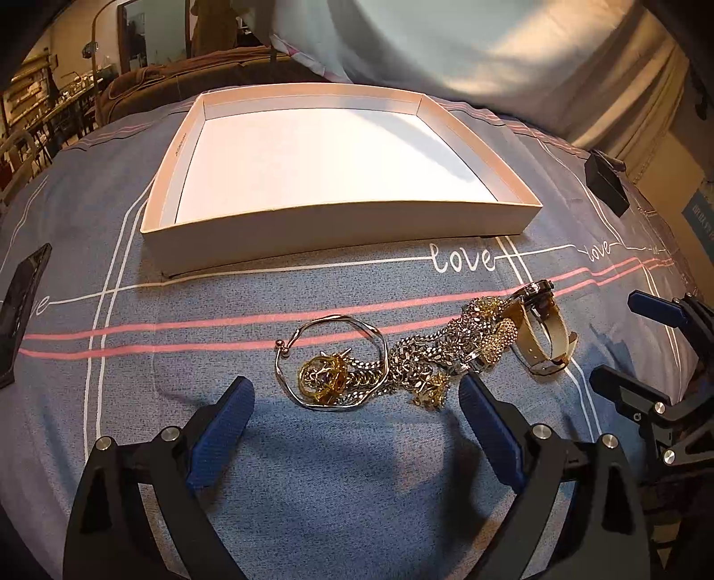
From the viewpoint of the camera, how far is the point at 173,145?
0.153m

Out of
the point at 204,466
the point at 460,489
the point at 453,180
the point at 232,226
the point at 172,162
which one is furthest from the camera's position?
the point at 453,180

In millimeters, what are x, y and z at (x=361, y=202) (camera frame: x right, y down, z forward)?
(2, -52, 141)

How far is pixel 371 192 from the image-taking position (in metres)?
0.204

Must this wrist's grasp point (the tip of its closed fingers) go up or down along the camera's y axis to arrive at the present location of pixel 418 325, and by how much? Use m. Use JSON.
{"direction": "up", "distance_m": 0.020}

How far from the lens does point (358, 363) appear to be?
134 millimetres

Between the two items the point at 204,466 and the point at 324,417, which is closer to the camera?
the point at 204,466

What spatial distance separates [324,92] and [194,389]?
0.342 meters

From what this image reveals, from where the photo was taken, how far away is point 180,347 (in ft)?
0.395

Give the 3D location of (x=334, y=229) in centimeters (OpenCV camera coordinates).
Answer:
(-1.3, -4.1, 15.3)

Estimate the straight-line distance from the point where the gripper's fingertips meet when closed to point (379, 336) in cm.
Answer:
2.2

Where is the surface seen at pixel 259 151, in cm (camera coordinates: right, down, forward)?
(-8.9, -13.7, 21.4)

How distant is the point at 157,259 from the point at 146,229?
2.0 cm

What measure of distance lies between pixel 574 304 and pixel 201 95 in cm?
44.7

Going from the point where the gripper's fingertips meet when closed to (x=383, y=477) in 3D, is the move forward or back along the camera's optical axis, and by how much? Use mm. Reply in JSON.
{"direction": "back", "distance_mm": 29}

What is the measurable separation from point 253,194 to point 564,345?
251 mm

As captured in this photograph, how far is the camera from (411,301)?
158 millimetres

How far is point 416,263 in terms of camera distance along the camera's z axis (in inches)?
6.81

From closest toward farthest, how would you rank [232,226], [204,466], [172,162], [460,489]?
1. [204,466]
2. [460,489]
3. [232,226]
4. [172,162]

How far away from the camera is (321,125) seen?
0.844 feet

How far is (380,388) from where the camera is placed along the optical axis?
12.8cm

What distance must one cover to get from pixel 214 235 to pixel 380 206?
9.2 centimetres

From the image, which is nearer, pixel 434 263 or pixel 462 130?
pixel 434 263

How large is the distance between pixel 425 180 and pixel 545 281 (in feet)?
0.457

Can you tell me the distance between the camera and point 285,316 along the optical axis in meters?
0.140

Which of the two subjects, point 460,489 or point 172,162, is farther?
point 172,162

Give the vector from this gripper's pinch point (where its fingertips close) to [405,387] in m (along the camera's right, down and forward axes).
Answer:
(0.024, 0.008, 0.000)
